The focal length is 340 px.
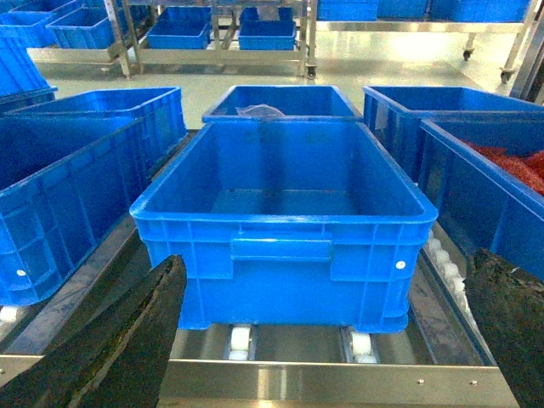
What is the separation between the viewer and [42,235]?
454 mm

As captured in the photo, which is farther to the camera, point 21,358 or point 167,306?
point 21,358

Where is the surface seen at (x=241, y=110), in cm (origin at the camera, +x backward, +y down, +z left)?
(-100.7, -29.4, 10.6)

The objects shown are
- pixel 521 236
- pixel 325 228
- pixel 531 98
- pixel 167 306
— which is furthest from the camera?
pixel 531 98

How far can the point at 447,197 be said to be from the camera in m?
0.642

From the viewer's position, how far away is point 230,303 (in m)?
0.403

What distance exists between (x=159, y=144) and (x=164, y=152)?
0.035 metres

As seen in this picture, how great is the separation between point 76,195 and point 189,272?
0.282 meters

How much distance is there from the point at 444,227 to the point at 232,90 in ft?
2.413

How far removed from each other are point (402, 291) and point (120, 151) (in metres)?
0.580

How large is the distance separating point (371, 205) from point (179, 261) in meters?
0.509

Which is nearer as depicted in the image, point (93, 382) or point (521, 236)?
point (93, 382)

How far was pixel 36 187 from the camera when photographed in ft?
1.454

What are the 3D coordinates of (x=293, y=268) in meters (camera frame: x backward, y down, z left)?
(-0.373, 0.064, -0.017)

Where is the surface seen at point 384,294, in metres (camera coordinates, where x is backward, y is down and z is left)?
(-0.389, 0.097, -0.122)

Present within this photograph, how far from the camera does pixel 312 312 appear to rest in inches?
16.04

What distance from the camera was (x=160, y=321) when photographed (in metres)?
0.083

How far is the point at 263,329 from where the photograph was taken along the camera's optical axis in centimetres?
46.6

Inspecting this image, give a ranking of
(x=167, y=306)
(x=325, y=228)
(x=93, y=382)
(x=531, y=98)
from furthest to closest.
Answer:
(x=531, y=98) > (x=325, y=228) > (x=167, y=306) > (x=93, y=382)

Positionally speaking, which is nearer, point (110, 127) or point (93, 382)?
point (93, 382)

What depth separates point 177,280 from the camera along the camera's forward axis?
9.5cm

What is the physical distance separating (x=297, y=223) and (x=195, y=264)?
4.87 inches

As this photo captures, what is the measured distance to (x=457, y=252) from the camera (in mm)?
625
